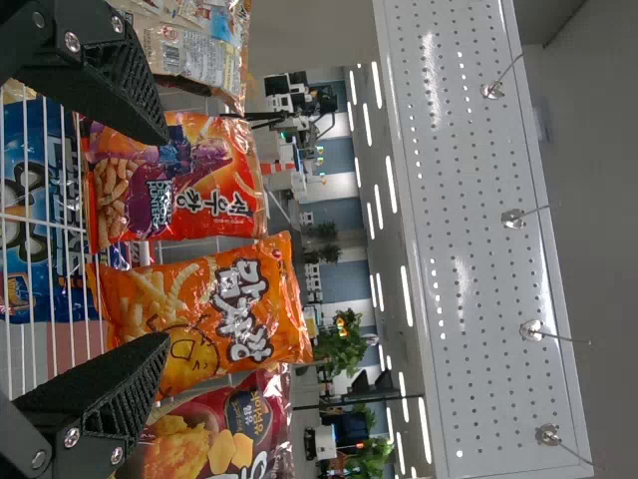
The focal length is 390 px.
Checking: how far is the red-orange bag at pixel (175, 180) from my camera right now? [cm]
45.0 centimeters
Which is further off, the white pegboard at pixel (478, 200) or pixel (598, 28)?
Pixel (598, 28)
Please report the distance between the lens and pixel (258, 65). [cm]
229.0 centimeters
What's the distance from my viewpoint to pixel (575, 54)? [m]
2.001 meters
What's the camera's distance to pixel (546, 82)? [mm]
2231 millimeters
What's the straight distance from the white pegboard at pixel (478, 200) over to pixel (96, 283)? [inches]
18.1 inches
